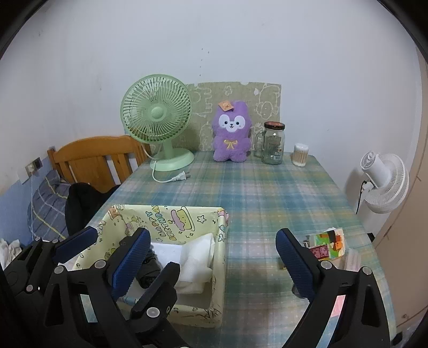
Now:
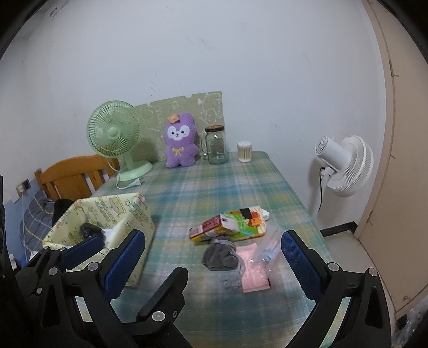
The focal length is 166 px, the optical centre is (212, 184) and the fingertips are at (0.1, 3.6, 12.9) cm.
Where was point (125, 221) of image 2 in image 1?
[220, 255]
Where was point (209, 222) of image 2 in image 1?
[314, 252]
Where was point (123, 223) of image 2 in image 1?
[218, 258]
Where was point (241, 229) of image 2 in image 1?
[329, 254]
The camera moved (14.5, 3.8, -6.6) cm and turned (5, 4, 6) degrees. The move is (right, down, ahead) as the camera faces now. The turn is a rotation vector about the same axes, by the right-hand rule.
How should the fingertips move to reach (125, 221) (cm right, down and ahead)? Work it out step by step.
Match in image 1: (220, 255)
Lens distortion: too large to triangulate
Estimated depth ≈ 22.9 cm
Right of the camera ≈ -13.7 cm
Down from the camera ≈ 5.8 cm
Offset = (right, down, depth) - fingertips = (-13.7, 5.8, 22.9) - (0.1, 3.6, 12.9) = (-13.8, 2.2, 10.0) cm
Between the fingers? no
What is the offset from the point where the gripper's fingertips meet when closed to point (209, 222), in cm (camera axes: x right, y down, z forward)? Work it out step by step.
Match in image 1: (314, 252)
Lens distortion: too large to triangulate
Estimated depth ≈ 25.3 cm
Right of the camera ≈ -0.4 cm
Down from the camera ≈ 6.0 cm
Offset = (right, down, depth) - fingertips = (-0.4, 6.0, 25.3) - (0.1, 3.6, 12.9) = (-0.5, 2.4, 12.4) cm
Between the fingers? no
